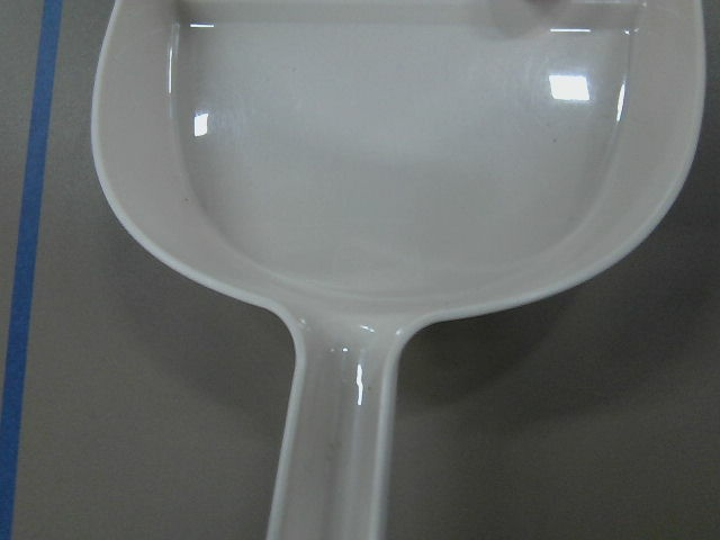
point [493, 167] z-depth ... 22.4 cm.
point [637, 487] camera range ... 20.2 cm.
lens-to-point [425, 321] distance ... 18.6 cm.
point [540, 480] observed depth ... 20.6 cm.
